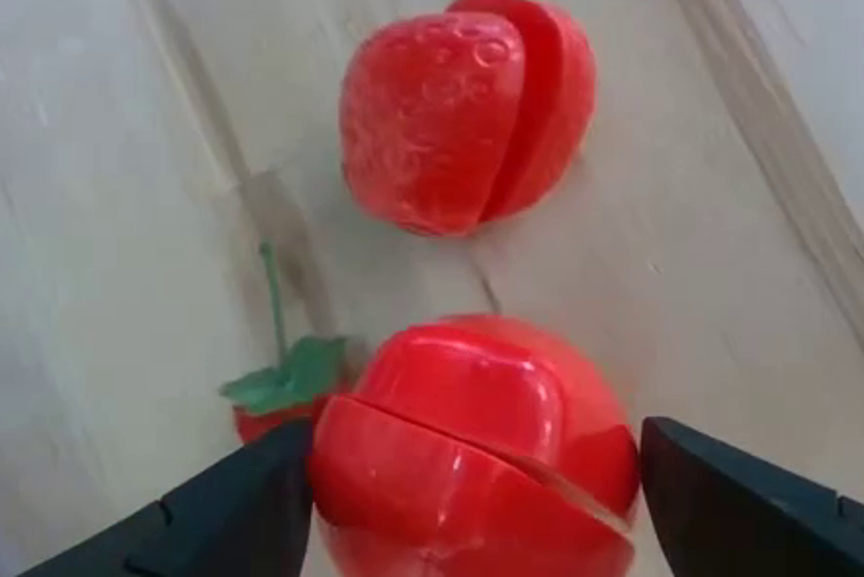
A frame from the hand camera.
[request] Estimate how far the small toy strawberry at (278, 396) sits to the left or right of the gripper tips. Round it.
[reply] Left by 4cm
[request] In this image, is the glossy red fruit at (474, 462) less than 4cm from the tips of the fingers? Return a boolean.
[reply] True
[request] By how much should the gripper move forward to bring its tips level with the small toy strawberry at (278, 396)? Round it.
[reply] 2cm
